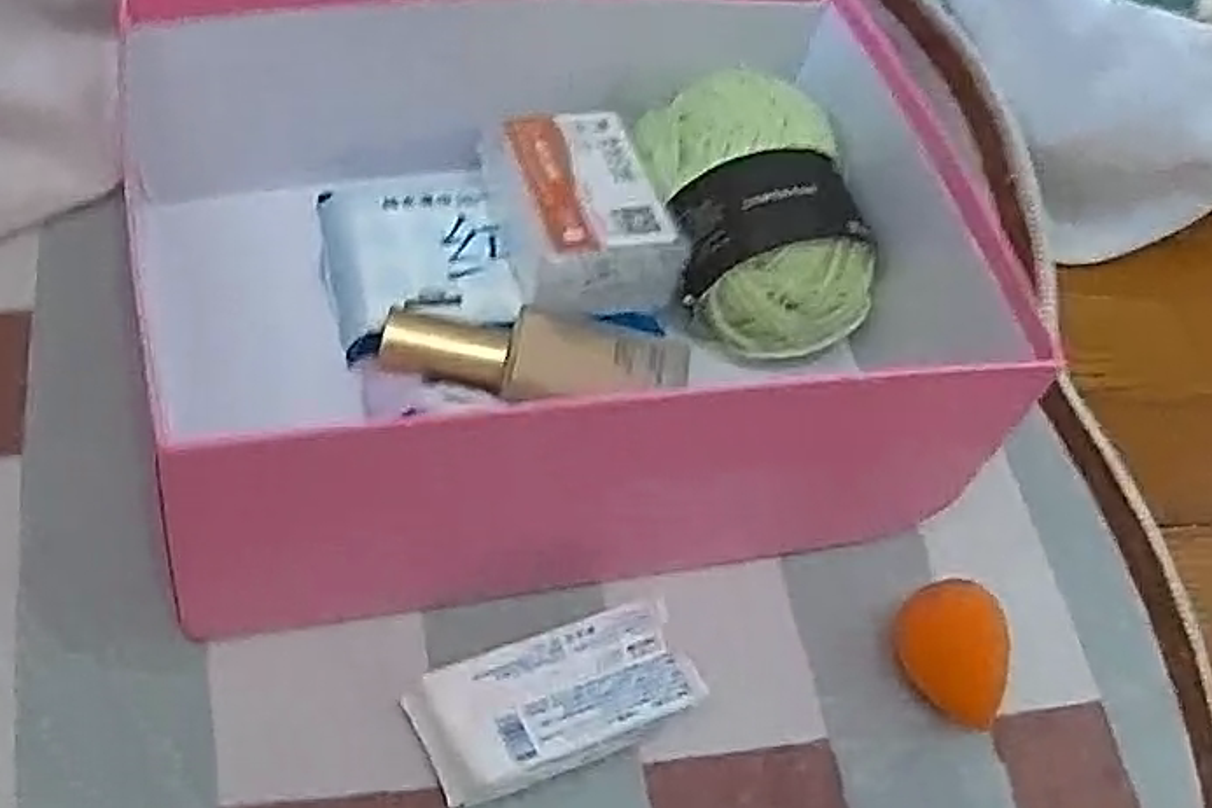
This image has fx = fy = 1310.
**If a card slides sideways across the lens and the orange egg-shaped sponge is still visible after the gold-capped bottle at <530, 357> is hidden, which side did the card come from, right or left?**
left

**If the white sachet at <560, 698> rolls and bumps the orange egg-shaped sponge, does the orange egg-shaped sponge get pushed right or left as the camera sees it?**
right

**Which way must the camera pan, right or left, for the blue-printed packet at <408, 249> to arrive at the middle of the frame?**
left

**If a loop walks image rows from top to bottom, which of the orange egg-shaped sponge or the blue-printed packet at <408, 249> does it hit first?**
the blue-printed packet

